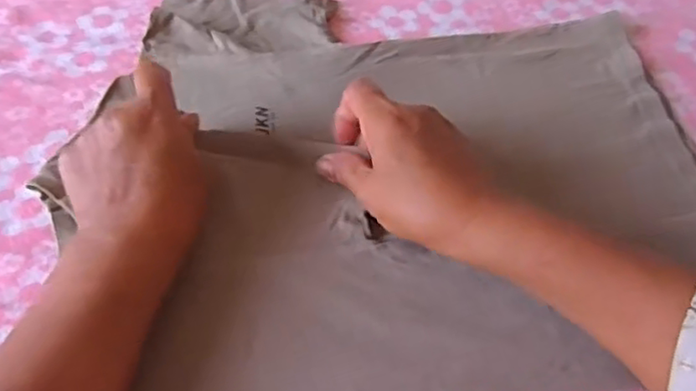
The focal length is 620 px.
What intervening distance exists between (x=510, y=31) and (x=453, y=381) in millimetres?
322

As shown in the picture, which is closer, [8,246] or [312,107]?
[8,246]

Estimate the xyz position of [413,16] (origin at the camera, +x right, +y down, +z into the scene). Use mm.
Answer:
(58, -157, 551)

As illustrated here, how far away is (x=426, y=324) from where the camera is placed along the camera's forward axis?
34.2 cm

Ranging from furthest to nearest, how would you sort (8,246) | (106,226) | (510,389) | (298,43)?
(298,43) > (8,246) > (106,226) > (510,389)

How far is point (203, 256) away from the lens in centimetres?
37.7

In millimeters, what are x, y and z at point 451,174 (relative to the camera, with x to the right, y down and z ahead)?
(58, -11, 345)

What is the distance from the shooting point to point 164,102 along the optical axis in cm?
38.9

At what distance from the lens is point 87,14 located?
0.569m

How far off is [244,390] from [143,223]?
105mm

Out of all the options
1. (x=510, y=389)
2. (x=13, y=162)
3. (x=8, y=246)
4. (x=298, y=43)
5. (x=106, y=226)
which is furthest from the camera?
(x=298, y=43)

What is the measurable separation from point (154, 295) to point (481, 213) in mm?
178

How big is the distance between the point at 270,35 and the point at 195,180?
0.194 m

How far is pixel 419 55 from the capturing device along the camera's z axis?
0.502 m

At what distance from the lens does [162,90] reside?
1.287 feet

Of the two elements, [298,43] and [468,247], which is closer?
[468,247]

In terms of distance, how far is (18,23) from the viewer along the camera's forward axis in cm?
56.7

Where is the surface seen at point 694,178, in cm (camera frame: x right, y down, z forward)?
(23.8, -1.2, 41.1)

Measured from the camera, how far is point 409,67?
0.497 m

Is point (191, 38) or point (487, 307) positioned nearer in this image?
point (487, 307)

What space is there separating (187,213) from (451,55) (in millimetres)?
255

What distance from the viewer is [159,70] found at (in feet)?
1.327

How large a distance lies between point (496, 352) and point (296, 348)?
0.353ft
